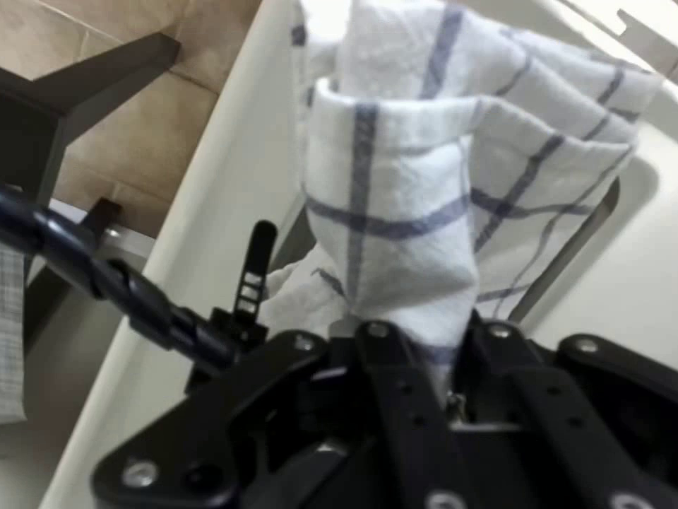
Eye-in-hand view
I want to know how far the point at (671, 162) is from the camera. 37.3 centimetres from the camera.
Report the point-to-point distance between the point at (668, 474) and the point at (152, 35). Straight line: 118.8 centimetres.
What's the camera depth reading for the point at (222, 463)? I'd estimate 8.5 centimetres.
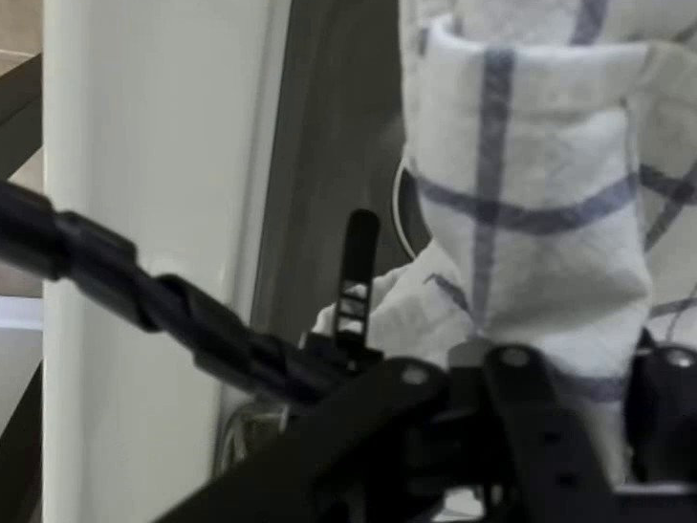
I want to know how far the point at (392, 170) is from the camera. 31.6 centimetres from the camera.
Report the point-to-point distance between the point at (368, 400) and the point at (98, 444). Straight line: 26.0 centimetres.
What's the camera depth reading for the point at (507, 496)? I'd estimate 9.1 centimetres.
